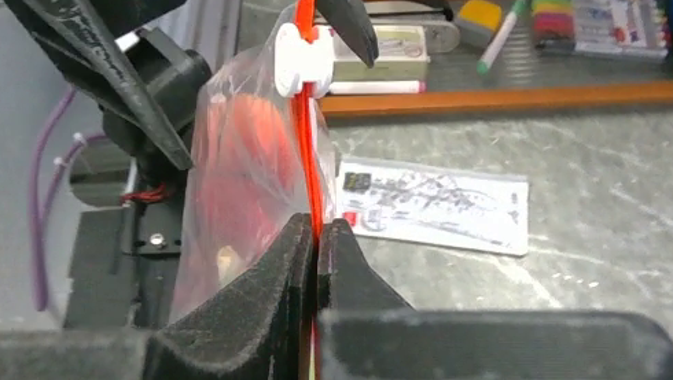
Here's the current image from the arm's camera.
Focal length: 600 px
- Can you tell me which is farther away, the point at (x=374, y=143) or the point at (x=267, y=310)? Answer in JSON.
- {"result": "point at (x=374, y=143)"}
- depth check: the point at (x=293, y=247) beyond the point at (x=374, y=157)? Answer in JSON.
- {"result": false}
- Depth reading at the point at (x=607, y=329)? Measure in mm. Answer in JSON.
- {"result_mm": 35}
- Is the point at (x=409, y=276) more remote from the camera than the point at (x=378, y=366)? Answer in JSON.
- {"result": true}
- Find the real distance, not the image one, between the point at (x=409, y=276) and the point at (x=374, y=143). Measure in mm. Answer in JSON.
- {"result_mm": 144}
